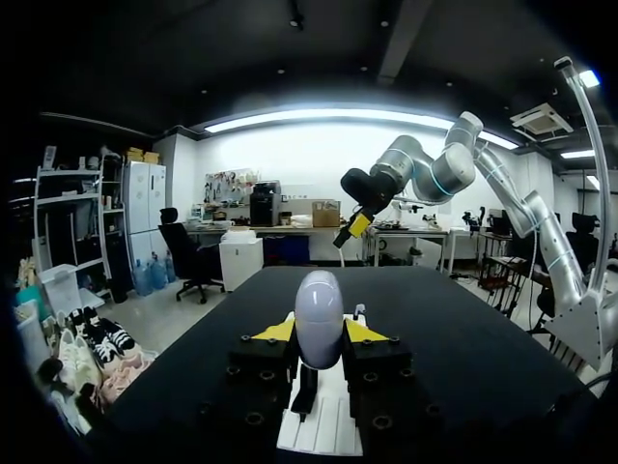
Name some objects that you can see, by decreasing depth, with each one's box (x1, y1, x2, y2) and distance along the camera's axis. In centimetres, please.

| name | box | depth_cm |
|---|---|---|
| black coffee machine | [250, 181, 281, 226] | 269.7 |
| cardboard box | [312, 200, 340, 227] | 256.5 |
| white locker | [150, 230, 168, 260] | 251.0 |
| white locker | [148, 164, 166, 230] | 242.6 |
| blue water bottle | [165, 250, 176, 283] | 241.5 |
| white cabinet | [219, 239, 264, 291] | 220.1 |
| blue water bottle | [150, 252, 167, 290] | 211.8 |
| black office chair | [158, 208, 225, 304] | 194.3 |

